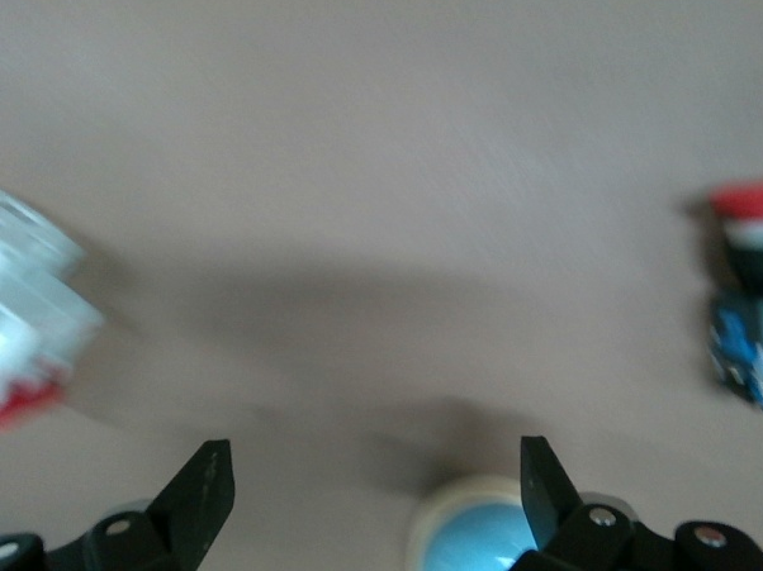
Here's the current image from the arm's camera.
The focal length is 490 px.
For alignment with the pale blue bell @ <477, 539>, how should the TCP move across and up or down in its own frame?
0.036 m right and 0.041 m down
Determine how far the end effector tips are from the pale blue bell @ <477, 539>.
0.056 m
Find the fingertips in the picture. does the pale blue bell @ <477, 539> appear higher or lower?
lower
